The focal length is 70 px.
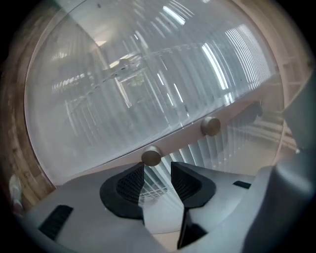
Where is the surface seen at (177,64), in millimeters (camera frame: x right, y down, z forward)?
(34, -111, 108)

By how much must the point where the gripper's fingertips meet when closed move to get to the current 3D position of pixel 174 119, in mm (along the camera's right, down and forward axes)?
(22, -65, 21)

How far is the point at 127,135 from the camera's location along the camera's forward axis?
0.132m

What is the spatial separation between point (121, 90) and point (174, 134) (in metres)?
0.117

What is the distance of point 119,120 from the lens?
12.5 centimetres

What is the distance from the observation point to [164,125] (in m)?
0.132

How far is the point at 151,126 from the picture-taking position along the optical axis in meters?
0.131

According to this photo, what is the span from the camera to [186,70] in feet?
0.368

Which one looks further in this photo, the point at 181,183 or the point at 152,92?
the point at 152,92

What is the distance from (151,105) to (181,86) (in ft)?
0.208

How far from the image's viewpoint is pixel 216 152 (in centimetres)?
17.9

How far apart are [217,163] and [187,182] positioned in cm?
21.7

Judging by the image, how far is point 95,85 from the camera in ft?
0.358

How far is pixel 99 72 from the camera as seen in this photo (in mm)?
104

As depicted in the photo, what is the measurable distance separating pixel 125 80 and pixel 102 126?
95 millimetres

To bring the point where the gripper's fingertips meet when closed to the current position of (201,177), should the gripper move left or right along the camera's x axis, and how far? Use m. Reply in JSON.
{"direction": "right", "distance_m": 0.028}

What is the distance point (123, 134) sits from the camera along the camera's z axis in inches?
5.18

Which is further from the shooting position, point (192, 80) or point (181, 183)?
point (192, 80)

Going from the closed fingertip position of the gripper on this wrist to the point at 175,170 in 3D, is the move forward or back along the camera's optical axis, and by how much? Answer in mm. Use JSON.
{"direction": "back", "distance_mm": 26}

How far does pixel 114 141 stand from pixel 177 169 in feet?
0.403

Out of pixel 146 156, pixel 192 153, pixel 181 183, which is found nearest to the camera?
pixel 181 183

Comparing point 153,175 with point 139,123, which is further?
point 153,175

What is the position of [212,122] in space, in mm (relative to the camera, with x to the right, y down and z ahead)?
(82, -6, 99)

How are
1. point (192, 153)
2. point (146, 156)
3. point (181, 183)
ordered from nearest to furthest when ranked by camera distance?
1. point (181, 183)
2. point (146, 156)
3. point (192, 153)

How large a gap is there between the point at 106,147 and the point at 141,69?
0.545 ft

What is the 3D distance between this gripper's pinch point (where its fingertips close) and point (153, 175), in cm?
10.3

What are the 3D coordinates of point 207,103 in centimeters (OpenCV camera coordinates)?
(9.5, -4.4, 12.6)
